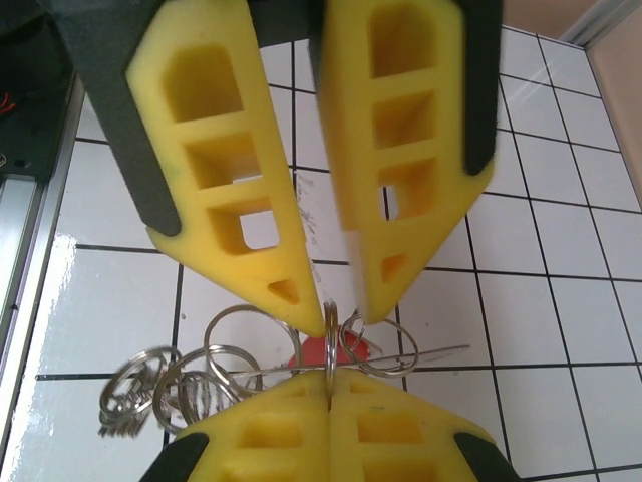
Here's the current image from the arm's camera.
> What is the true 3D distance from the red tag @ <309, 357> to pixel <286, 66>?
Roughly 31.8 centimetres.
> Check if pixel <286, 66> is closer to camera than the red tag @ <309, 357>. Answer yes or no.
No.
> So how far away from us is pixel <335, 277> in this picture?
Roughly 37.4 centimetres.
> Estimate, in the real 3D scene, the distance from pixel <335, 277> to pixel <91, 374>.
Roughly 21.1 centimetres.
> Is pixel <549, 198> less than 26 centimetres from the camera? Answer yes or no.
No.
